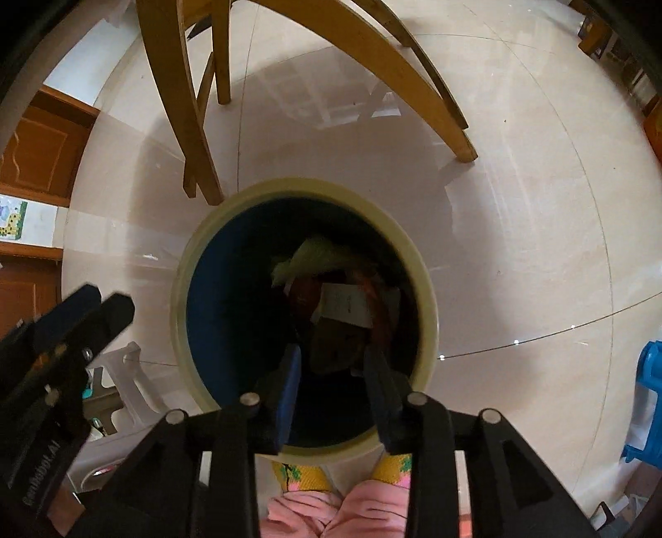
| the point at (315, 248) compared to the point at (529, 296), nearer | the point at (315, 248) |
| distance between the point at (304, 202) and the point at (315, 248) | 8.7cm |
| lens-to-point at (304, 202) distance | 19.0cm |
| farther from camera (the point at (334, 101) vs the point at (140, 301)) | the point at (140, 301) |
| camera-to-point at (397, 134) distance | 39.3cm |
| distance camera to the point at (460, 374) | 35.8cm |
